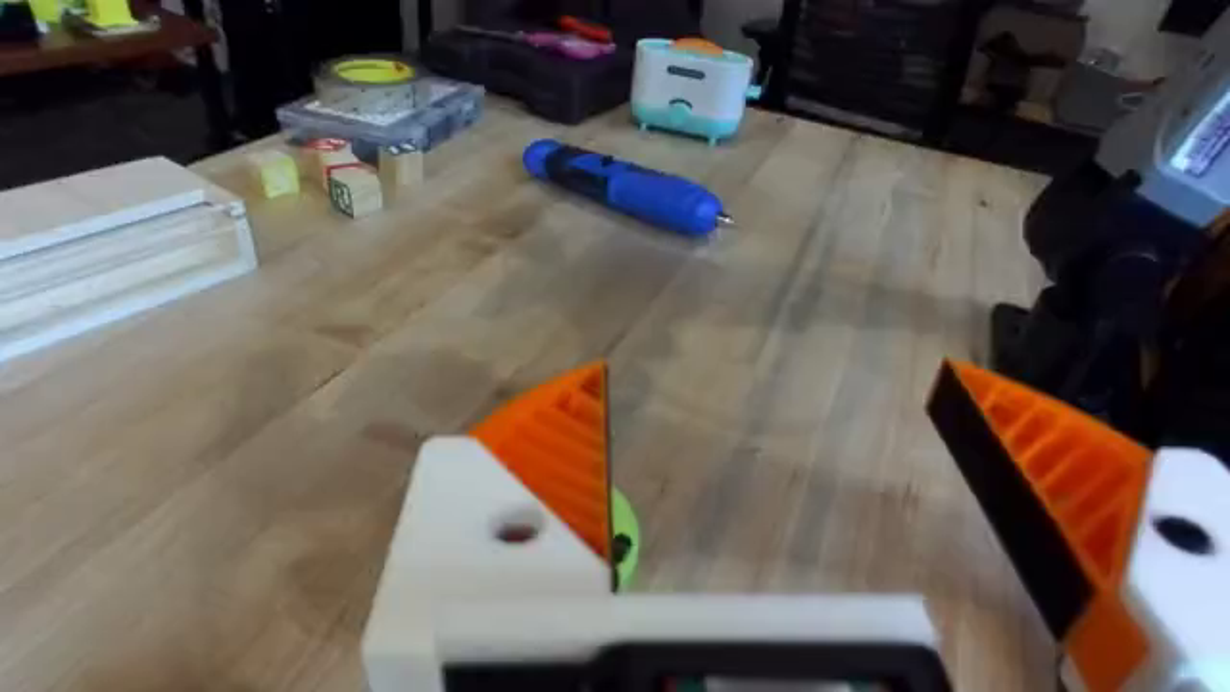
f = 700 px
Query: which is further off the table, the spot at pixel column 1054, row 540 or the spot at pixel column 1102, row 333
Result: The spot at pixel column 1054, row 540.
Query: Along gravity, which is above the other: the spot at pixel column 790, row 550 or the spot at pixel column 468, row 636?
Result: The spot at pixel column 468, row 636.
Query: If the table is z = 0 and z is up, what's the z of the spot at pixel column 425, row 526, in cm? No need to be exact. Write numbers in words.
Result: Eighteen centimetres.
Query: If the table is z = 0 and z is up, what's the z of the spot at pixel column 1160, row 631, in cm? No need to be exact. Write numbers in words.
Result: Twenty-two centimetres.
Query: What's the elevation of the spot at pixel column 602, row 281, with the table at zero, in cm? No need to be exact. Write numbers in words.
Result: Zero centimetres.
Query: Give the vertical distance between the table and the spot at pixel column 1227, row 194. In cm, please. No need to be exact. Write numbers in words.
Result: Seventeen centimetres.
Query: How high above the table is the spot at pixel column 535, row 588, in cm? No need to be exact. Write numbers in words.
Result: Eighteen centimetres.
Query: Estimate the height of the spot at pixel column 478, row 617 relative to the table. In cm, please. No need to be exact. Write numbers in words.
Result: Eighteen centimetres.
